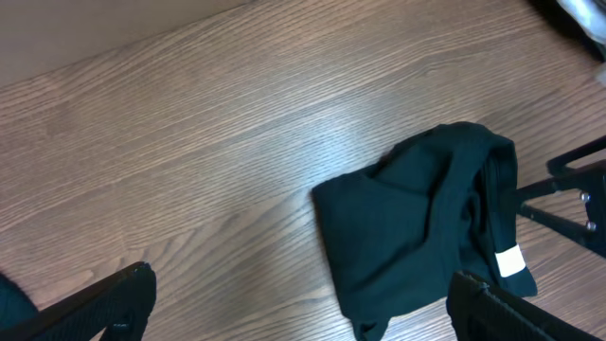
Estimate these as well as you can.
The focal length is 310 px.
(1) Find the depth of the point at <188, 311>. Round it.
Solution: Maybe 36 centimetres.
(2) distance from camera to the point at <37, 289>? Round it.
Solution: Estimated at 36 centimetres.
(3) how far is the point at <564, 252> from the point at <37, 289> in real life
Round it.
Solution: 65 centimetres or so.
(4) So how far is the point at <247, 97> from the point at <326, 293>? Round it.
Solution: Approximately 26 centimetres.
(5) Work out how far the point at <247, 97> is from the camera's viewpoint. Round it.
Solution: 39 centimetres.
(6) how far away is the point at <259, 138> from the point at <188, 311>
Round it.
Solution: Somewhere around 22 centimetres.
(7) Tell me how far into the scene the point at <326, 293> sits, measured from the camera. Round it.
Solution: Its depth is about 37 centimetres.
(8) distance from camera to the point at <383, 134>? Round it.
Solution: Looks like 39 centimetres.
